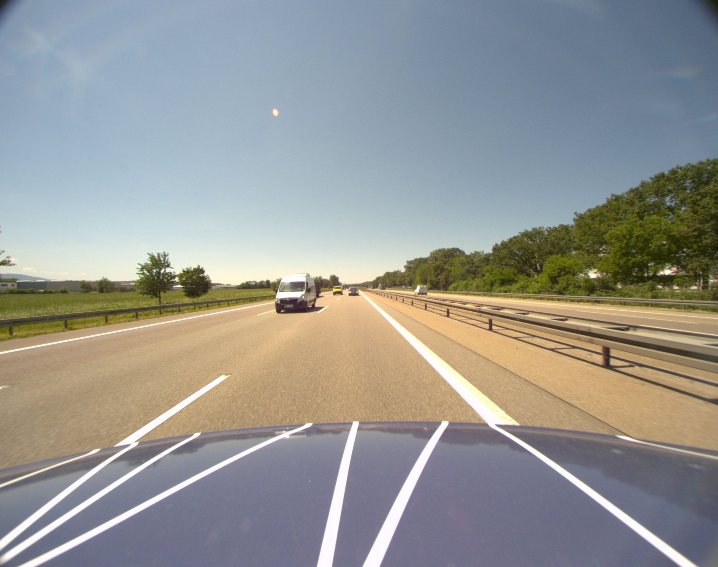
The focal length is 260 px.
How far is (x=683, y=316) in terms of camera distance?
51.0 feet

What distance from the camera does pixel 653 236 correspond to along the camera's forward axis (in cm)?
2726

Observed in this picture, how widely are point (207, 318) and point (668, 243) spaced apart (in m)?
41.0

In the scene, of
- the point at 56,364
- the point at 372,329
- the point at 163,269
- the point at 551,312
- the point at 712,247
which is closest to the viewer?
the point at 56,364

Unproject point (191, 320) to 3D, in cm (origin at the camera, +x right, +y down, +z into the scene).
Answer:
(-993, 221, 1536)

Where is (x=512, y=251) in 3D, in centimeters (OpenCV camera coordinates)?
(3415, -704, 5963)

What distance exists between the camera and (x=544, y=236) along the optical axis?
5311 centimetres

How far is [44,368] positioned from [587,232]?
59.2 meters

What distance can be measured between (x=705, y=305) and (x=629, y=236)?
14.8m

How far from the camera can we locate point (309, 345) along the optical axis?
753 centimetres

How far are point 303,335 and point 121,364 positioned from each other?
15.8ft

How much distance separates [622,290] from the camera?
89.3ft

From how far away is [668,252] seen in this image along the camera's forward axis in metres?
25.9

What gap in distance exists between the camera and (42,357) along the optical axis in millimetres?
7220

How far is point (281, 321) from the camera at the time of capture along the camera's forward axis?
13.6 meters

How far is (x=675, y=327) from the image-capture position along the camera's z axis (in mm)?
11138

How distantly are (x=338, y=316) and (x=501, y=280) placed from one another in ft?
137

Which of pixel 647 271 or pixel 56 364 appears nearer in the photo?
pixel 56 364

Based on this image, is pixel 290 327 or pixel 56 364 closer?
pixel 56 364

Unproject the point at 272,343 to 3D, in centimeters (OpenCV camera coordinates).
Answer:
(-272, 187, 814)

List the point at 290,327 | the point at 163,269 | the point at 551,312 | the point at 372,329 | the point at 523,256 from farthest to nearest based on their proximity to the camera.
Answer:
1. the point at 523,256
2. the point at 163,269
3. the point at 551,312
4. the point at 290,327
5. the point at 372,329

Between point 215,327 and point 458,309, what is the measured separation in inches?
421

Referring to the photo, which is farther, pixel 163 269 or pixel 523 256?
pixel 523 256
